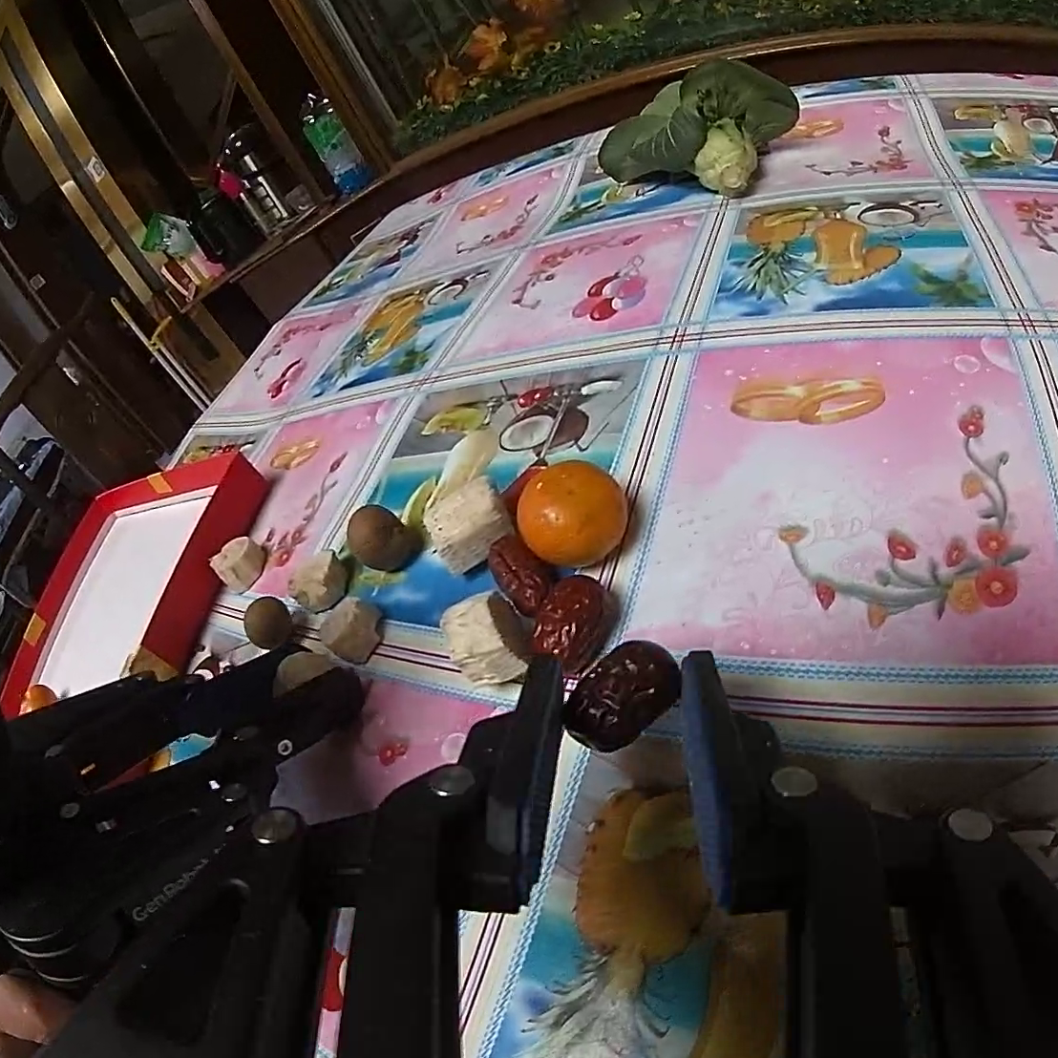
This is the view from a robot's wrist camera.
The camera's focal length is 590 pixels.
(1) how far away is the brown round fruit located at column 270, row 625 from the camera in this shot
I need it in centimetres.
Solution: 20.3 cm, roughly.
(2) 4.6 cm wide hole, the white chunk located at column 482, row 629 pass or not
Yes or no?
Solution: yes
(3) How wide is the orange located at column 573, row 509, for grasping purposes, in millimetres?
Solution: I'd estimate 31 mm.
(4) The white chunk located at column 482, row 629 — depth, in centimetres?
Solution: Close to 15.1 cm.
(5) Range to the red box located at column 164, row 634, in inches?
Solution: 8.7 in.
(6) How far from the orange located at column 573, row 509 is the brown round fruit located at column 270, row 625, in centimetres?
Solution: Approximately 13.9 cm.
